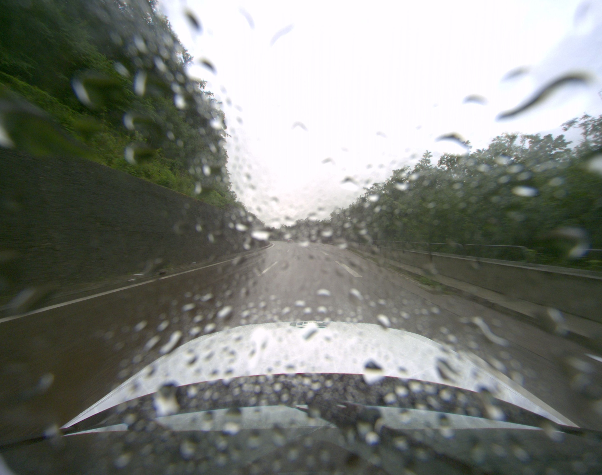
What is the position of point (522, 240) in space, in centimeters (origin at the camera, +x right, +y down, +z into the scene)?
(1040, 21, 1077)

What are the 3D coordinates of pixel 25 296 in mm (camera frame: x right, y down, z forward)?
(-7039, 1514, 5670)

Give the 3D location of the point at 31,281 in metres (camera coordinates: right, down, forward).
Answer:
(-7.63, 1.24, 6.29)

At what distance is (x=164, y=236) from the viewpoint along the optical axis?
12732 millimetres

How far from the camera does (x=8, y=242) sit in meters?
6.02

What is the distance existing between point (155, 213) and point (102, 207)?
128 inches

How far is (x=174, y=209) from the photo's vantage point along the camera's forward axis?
48.5ft

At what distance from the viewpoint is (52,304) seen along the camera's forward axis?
5.34 meters

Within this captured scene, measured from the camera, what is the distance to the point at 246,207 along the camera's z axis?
3935 centimetres

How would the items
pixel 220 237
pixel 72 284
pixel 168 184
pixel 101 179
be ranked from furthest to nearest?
1. pixel 220 237
2. pixel 168 184
3. pixel 101 179
4. pixel 72 284

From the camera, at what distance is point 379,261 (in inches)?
524

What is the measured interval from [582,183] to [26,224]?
1707 cm

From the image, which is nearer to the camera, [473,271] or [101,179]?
[473,271]

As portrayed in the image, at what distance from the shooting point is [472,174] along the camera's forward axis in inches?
831

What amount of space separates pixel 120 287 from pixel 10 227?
303 cm

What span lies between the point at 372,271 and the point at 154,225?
1153 centimetres

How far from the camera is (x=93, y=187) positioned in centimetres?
911

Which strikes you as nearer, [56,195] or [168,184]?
[56,195]

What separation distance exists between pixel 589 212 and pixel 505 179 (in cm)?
932

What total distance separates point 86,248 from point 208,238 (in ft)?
34.6

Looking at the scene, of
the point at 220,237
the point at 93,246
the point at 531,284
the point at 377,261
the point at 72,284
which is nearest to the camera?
the point at 531,284

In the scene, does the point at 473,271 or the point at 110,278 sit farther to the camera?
the point at 110,278

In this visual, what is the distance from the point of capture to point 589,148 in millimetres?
6734
